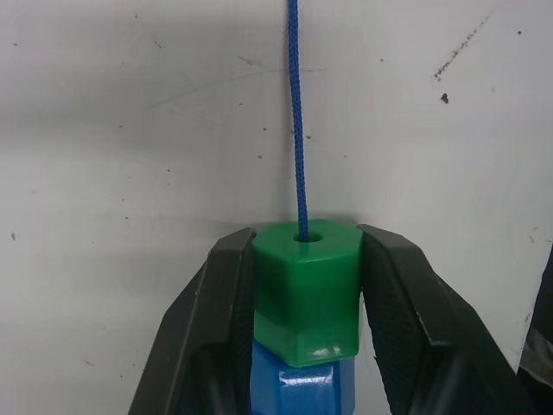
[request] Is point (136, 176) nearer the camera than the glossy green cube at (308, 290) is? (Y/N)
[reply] N
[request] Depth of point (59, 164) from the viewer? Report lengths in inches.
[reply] I'd estimate 4 inches.
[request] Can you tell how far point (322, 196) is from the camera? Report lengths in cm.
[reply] That's 10 centimetres.
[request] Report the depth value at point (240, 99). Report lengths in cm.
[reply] 10 centimetres.
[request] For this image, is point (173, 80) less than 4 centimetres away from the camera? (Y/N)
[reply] N
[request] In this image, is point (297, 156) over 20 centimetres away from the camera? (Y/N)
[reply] N
